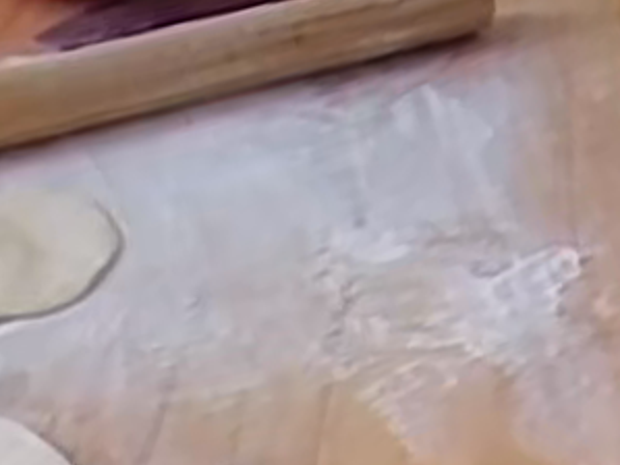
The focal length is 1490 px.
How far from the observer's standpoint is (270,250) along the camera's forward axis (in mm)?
447

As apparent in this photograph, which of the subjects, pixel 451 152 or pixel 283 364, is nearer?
pixel 283 364

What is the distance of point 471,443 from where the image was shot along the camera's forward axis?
1.201 ft

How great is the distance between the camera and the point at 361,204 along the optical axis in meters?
0.464

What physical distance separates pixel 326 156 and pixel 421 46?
0.077m

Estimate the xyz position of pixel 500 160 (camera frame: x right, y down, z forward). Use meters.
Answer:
(0.060, -0.023, 0.484)

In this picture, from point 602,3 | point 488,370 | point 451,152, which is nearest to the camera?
point 488,370

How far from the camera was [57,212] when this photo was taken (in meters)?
0.467

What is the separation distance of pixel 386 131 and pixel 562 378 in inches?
5.65

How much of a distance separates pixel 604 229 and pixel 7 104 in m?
0.196

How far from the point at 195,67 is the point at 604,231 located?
0.154 meters

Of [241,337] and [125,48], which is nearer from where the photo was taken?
[241,337]

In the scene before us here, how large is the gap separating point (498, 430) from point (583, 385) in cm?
2.9

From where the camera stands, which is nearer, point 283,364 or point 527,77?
point 283,364

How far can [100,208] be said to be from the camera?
0.470 metres

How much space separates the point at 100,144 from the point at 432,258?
0.134 meters

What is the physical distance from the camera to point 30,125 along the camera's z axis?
50.0 cm

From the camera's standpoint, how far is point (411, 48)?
0.550 metres

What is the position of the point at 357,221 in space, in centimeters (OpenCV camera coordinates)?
(1.4, -0.4, 45.6)

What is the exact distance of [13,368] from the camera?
40.0 cm

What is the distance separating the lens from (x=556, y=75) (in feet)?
1.749

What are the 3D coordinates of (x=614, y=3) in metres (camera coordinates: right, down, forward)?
(0.117, -0.088, 0.586)

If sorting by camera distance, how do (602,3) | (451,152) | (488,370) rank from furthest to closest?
(602,3), (451,152), (488,370)
